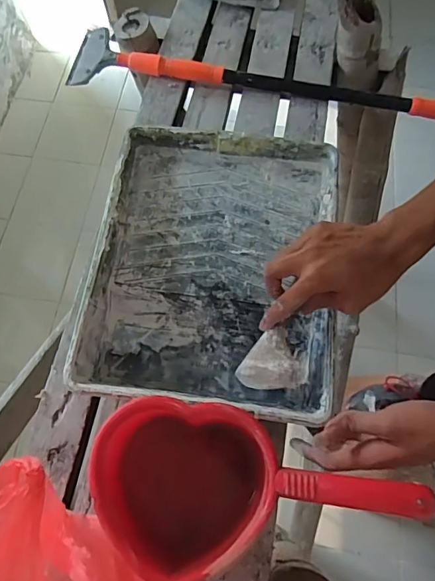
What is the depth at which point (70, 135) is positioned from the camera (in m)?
1.857

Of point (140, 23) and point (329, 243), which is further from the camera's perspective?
point (140, 23)

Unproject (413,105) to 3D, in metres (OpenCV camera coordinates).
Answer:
(0.296, -0.290, 0.660)

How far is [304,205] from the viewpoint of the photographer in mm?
574

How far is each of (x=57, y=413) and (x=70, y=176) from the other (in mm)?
1593

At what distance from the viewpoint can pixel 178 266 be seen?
1.835 feet

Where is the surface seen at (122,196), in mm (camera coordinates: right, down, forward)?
(-125, -130, 565)

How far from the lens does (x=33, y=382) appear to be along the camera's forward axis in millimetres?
734

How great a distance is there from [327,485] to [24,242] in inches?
72.91

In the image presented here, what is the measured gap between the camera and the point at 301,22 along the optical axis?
2.432 ft

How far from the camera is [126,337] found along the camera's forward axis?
0.562 meters

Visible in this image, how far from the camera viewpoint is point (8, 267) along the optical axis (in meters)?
1.885

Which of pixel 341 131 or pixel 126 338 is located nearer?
pixel 126 338

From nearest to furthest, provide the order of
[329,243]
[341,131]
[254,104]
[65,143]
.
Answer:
[329,243], [254,104], [341,131], [65,143]

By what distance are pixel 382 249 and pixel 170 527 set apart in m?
0.362

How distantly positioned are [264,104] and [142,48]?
0.240 metres

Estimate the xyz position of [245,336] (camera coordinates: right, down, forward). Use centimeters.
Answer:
(3.2, 4.6, 55.7)

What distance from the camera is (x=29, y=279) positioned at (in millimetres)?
1959

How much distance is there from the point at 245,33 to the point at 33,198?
144.3cm

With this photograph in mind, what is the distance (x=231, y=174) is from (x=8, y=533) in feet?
1.448

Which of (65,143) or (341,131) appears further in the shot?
(65,143)

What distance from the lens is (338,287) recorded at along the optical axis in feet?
1.436

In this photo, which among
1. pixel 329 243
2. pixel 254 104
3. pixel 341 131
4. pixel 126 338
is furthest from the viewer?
pixel 341 131
